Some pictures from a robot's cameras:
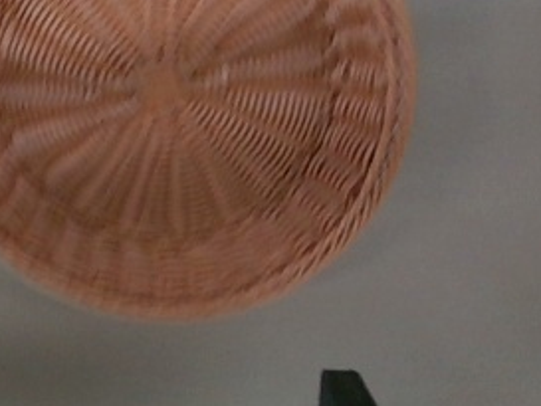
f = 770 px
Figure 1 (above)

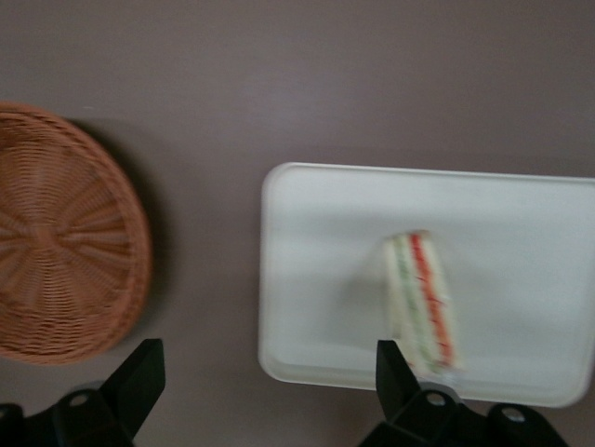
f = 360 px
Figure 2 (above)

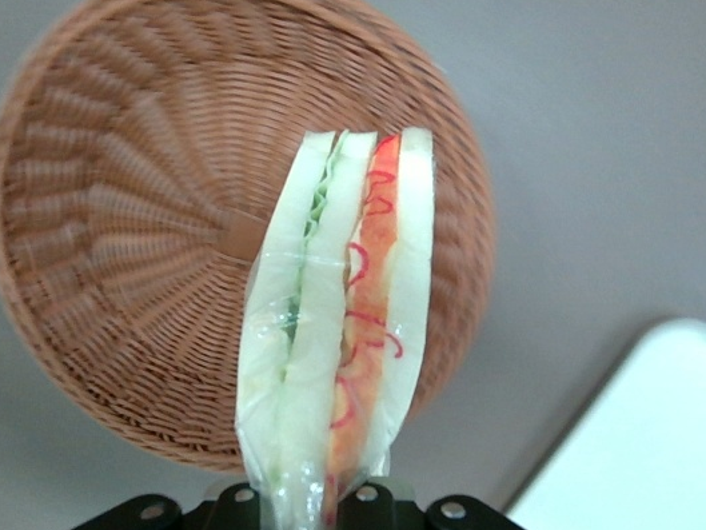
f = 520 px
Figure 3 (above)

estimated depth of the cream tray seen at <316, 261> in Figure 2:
42 cm
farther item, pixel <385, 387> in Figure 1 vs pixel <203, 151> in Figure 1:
pixel <385, 387> in Figure 1
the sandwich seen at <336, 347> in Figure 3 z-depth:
13 cm
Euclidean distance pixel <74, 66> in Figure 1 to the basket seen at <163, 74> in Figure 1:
6 cm
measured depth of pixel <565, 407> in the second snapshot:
42 cm
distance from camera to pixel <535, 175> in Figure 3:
33 cm
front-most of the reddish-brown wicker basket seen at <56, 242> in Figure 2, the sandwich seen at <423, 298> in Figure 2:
the sandwich
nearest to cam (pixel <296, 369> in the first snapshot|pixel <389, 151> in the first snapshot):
pixel <389, 151> in the first snapshot
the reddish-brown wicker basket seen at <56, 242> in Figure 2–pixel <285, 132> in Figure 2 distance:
30 cm
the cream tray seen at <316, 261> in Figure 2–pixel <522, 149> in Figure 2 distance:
25 cm
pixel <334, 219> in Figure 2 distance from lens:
40 cm
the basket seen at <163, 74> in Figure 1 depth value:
48 cm
